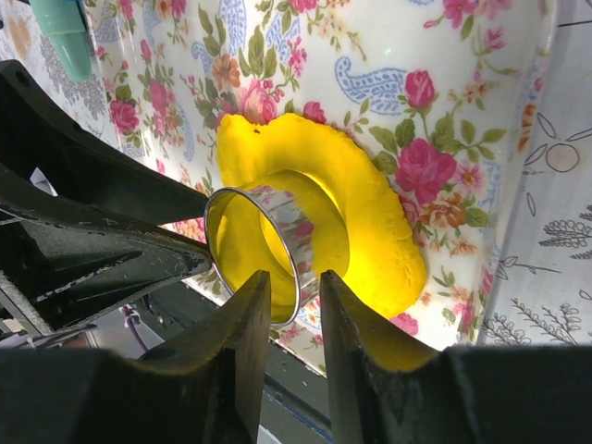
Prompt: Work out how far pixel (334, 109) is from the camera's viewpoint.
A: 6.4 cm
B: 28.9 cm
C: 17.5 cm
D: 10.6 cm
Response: C

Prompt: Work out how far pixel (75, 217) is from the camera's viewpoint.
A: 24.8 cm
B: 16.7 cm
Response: B

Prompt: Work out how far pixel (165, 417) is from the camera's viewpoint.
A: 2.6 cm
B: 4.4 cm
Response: B

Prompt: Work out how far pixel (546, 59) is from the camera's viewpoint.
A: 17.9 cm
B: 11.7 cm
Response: B

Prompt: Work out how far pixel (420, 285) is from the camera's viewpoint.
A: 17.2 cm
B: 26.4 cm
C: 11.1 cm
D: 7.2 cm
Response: A

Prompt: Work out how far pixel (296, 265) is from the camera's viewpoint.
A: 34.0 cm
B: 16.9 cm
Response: B

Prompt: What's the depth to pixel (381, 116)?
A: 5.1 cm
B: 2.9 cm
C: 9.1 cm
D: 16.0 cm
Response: D

